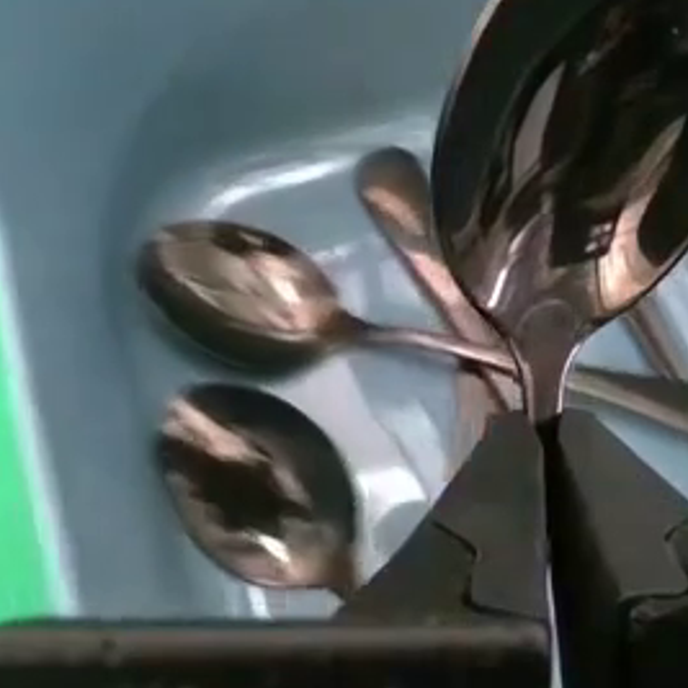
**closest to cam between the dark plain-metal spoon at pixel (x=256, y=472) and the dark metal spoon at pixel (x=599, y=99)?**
the dark metal spoon

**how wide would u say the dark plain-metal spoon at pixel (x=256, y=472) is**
1.8 inches

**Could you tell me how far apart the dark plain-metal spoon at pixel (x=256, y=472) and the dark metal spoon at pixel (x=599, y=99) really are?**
5.1 inches

